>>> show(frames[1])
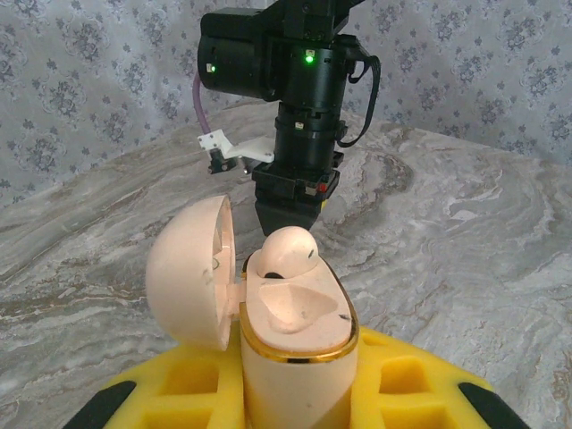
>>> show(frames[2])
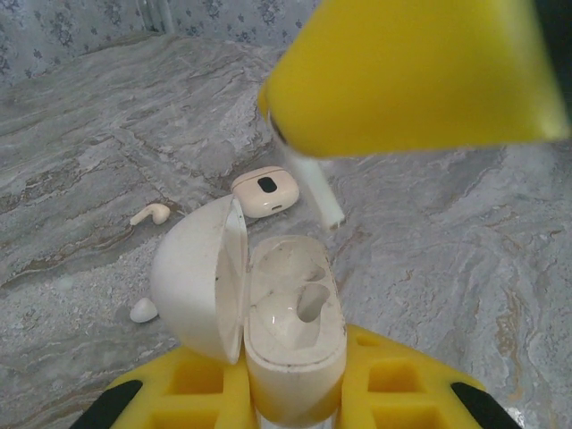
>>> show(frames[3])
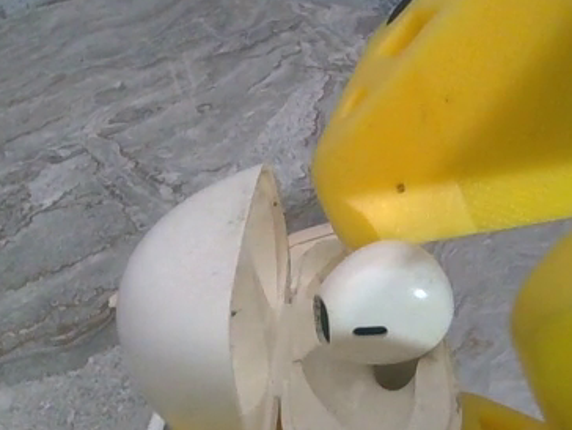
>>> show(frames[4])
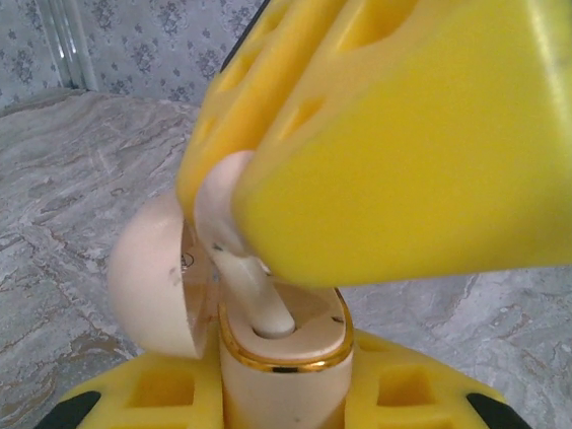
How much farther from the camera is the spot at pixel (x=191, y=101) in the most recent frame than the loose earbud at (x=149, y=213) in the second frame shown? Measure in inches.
13.6 inches
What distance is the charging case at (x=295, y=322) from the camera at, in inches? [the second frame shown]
approximately 2.6 inches
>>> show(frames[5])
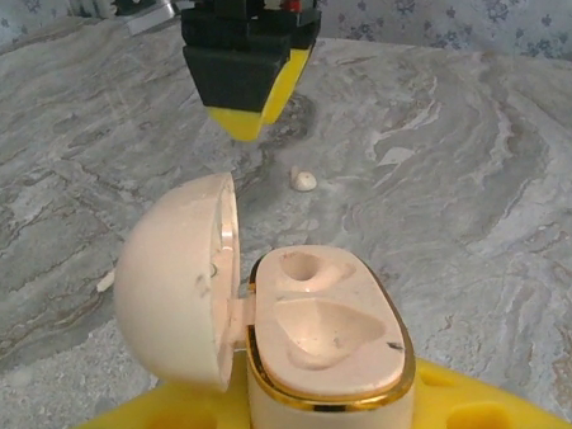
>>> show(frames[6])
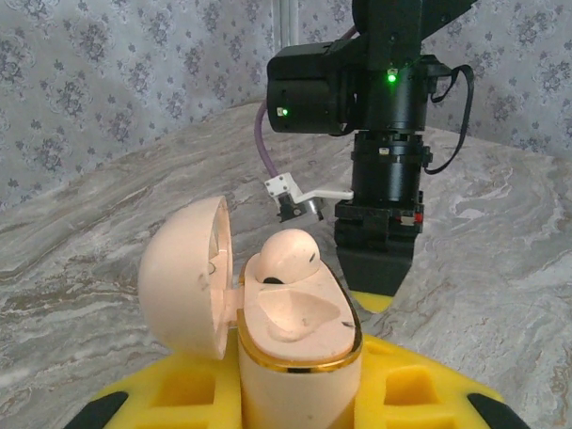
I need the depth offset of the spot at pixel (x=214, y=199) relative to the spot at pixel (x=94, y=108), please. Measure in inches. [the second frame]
approximately -4.8 inches
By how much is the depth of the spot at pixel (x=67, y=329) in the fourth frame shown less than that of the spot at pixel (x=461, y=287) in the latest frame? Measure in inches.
4.1 inches
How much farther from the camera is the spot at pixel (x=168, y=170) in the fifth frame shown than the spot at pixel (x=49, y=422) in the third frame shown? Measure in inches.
5.4 inches
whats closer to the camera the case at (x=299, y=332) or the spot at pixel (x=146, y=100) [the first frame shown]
the case at (x=299, y=332)
